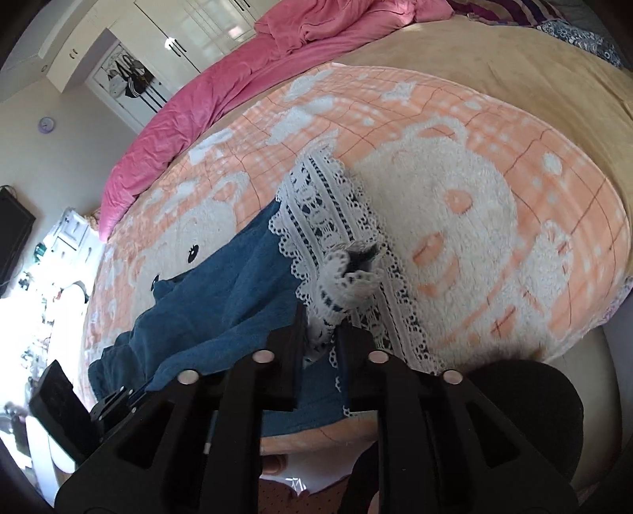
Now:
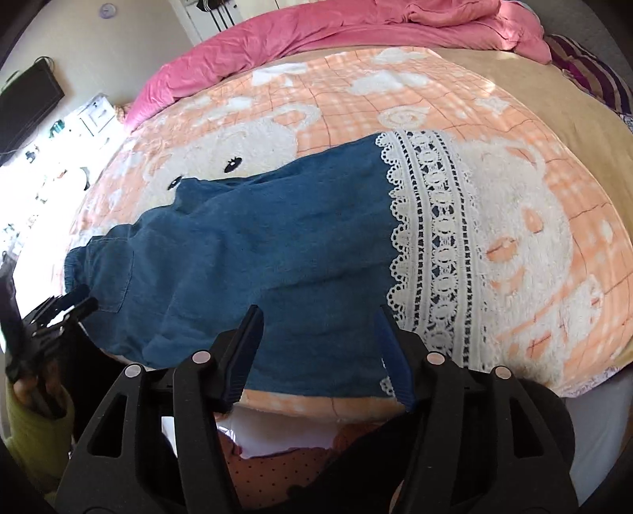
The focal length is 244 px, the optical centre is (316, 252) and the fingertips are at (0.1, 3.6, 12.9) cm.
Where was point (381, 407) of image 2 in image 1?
[362, 425]
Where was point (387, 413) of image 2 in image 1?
[373, 429]
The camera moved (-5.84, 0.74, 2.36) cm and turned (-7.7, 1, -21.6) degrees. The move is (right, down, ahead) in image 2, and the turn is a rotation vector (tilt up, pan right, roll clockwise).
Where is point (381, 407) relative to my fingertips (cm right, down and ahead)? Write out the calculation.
In image 1: (362, 425)
Lens distortion: too large to triangulate
Estimated depth ≈ 13.7 cm
Right of the camera ≈ 4.5 cm
Down from the camera ≈ 10.6 cm
From the fingertips = (right, down, depth) - fingertips = (4.5, 10.6, 13.7) - (0.1, 3.6, 12.9) = (4.4, 7.0, 0.8) cm
Would closing now pinch that exact spot? no
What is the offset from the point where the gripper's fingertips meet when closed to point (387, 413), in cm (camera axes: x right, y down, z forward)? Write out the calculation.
In image 1: (373, 429)
Lens distortion: too large to triangulate
Estimated depth ≈ 13.8 cm
Right of the camera ≈ 5.0 cm
Down from the camera ≈ 11.3 cm
From the fingertips = (right, down, depth) - fingertips = (5.0, 11.3, 13.8) - (0.1, 3.6, 12.9) = (4.9, 7.7, 0.9) cm
Would closing now pinch that exact spot? no
